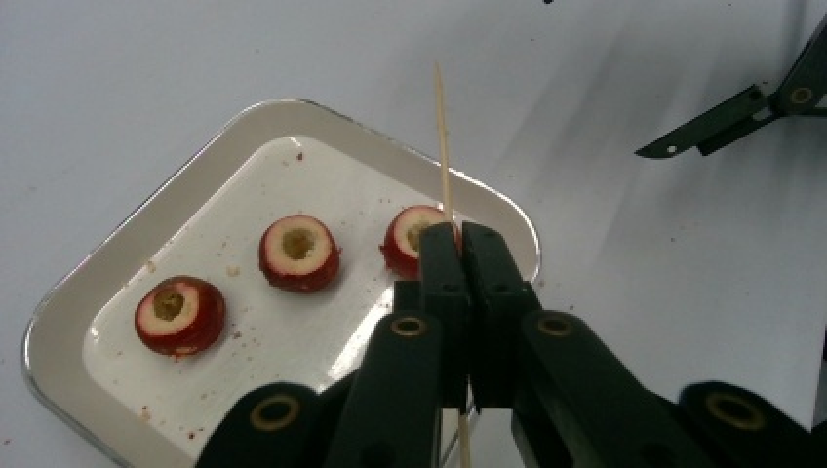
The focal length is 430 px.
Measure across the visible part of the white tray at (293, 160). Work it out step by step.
Physical size ≈ 15.1 cm
Opposite edges: (89, 436), (397, 144)
Apparent size = √((397 - 89)² + (436 - 144)²) = 424 px
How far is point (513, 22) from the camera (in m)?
0.260
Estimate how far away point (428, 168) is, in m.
0.186
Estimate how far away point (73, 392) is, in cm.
14.4
